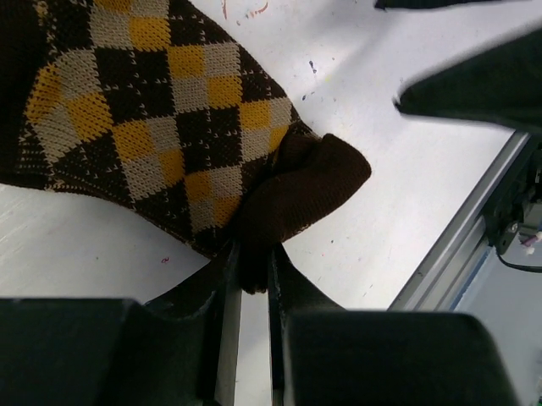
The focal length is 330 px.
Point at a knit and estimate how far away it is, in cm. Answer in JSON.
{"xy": [136, 107], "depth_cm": 10.8}
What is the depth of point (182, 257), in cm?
14.3
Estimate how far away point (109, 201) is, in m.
0.12
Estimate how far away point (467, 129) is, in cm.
26.8
